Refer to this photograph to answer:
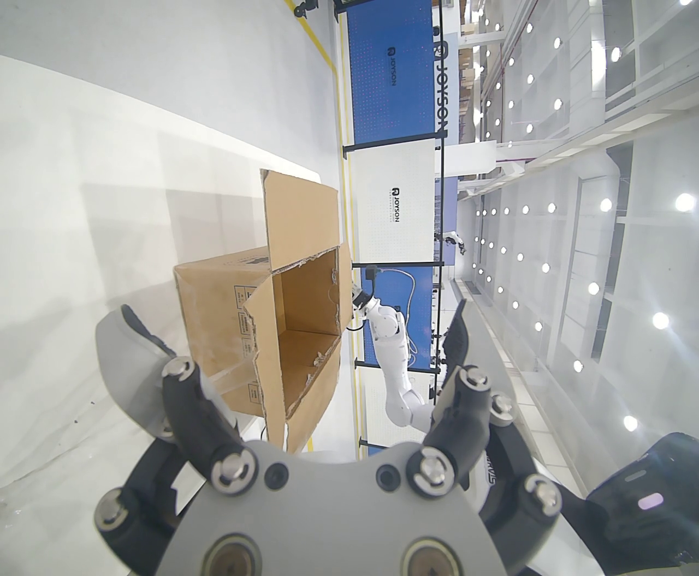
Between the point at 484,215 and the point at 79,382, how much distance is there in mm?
8151

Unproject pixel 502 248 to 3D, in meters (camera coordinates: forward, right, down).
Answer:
(6.795, 4.461, -1.174)

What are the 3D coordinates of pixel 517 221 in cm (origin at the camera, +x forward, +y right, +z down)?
(631.6, 455.7, -177.6)

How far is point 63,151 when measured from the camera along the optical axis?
9.32 inches

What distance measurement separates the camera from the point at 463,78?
537.3 centimetres

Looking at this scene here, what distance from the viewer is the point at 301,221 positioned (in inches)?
14.81

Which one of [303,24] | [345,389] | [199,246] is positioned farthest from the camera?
[345,389]

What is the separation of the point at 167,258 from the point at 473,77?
764.1cm

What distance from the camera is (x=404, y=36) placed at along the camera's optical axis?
265.3 centimetres

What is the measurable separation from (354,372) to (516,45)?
747.7 centimetres

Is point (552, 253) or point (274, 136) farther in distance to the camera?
point (552, 253)

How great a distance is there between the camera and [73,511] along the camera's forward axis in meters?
0.247

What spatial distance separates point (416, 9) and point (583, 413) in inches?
257.09

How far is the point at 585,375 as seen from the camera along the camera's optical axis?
438.6 cm

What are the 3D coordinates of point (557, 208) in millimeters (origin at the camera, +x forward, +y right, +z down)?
(5019, 4478, -1690)

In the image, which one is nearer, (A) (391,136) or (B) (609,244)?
(A) (391,136)

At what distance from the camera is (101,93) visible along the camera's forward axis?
26.3 cm

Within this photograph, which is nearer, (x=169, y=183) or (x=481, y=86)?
(x=169, y=183)

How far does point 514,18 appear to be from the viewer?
4361 mm

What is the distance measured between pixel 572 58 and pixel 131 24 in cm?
604.8

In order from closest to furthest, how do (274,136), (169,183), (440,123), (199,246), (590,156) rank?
(169,183)
(199,246)
(274,136)
(440,123)
(590,156)

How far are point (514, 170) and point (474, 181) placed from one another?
3.805 feet

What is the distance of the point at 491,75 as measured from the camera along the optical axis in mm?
5559
